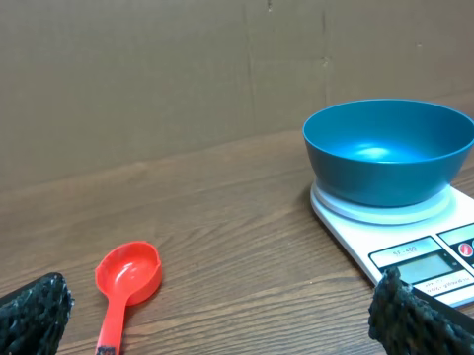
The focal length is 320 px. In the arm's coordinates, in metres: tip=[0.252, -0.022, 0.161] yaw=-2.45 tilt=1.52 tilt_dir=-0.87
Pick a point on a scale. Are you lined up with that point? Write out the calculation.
Scale: pixel (463, 254)
Going straight down, the gripper lands: below the picture
Gap right in the picture ≈ 0.193 m
Gap up in the picture ≈ 0.149 m
Picture right, in the arm's axes = (cos(yaw), sin(yaw)) = (cos(-2.45), sin(-2.45)) = (-0.770, -0.638)
Picture up, in the arm's axes = (-sin(yaw), cos(yaw)) = (0.638, -0.770)
Move = gap right × picture right + gap up × picture up = 0.193 × (-0.770, -0.638) + 0.149 × (0.638, -0.770) = (-0.054, -0.238) m
Target = tip + move = (0.252, -0.022) + (-0.054, -0.238) = (0.198, -0.260) m
Distance to move = √((-0.054)² + (-0.238)²) = 0.244 m
Lined up (within 0.02 m)? 0.244 ≥ 0.02, so no
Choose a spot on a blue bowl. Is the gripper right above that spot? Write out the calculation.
Blue bowl: pixel (388, 146)
Going straight down, the gripper lands: below the picture
Gap right in the picture ≈ 0.192 m
Gap up in the picture ≈ 0.311 m
Picture right, in the arm's axes = (cos(yaw), sin(yaw)) = (cos(-2.45), sin(-2.45)) = (-0.770, -0.638)
Picture up, in the arm's axes = (-sin(yaw), cos(yaw)) = (0.638, -0.770)
Move = gap right × picture right + gap up × picture up = 0.192 × (-0.770, -0.638) + 0.311 × (0.638, -0.770) = (0.051, -0.362) m
Target = tip + move = (0.252, -0.022) + (0.051, -0.362) = (0.303, -0.384) m
Distance to move = √(0.051² + (-0.362)²) = 0.366 m
Lined up (within 0.02 m)? 0.366 ≥ 0.02, so no
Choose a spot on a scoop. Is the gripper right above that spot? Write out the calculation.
Scoop: pixel (129, 267)
Going straight down, the gripper lands: below the picture
Gap right in the picture ≈ -0.124 m
Gap up in the picture ≈ 0.182 m
Picture right, in the arm's axes = (cos(yaw), sin(yaw)) = (cos(-2.45), sin(-2.45)) = (-0.770, -0.638)
Picture up, in the arm's axes = (-sin(yaw), cos(yaw)) = (0.638, -0.770)
Move = gap right × picture right + gap up × picture up = -0.124 × (-0.770, -0.638) + 0.182 × (0.638, -0.770) = (0.212, -0.061) m
Target = tip + move = (0.252, -0.022) + (0.212, -0.061) = (0.464, -0.083) m
Distance to move = √(0.212² + (-0.061)²) = 0.221 m
Lined up (within 0.02 m)? 0.221 ≥ 0.02, so no
